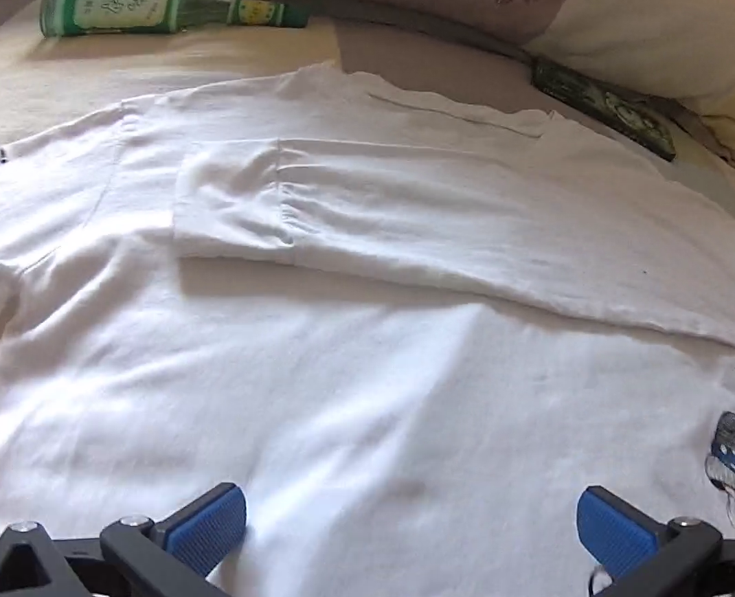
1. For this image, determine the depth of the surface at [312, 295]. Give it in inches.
8.2
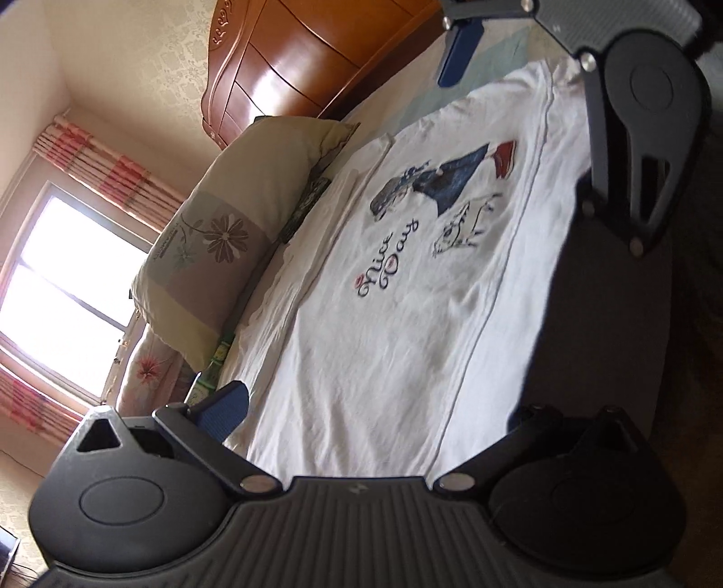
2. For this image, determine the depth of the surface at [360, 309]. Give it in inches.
10.7
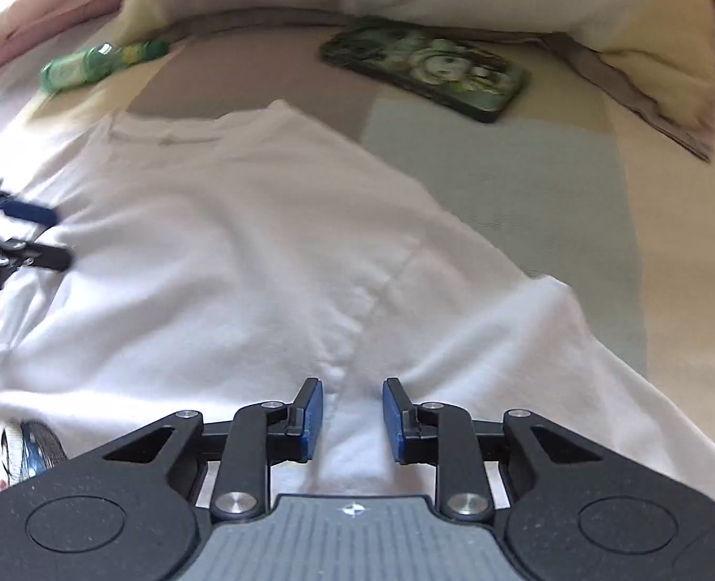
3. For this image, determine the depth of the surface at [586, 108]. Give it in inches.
10.0
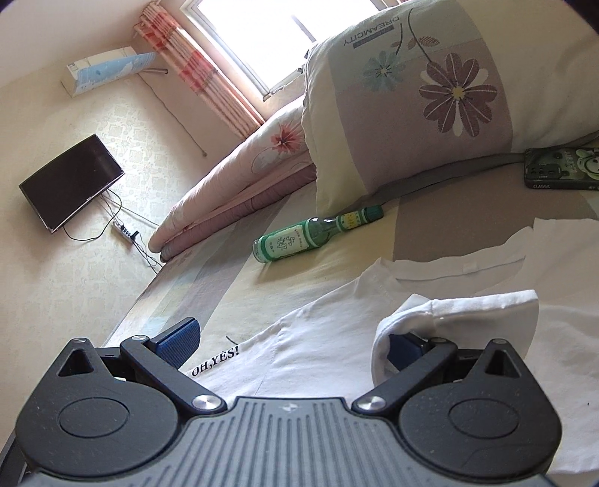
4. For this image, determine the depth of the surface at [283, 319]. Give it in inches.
13.8
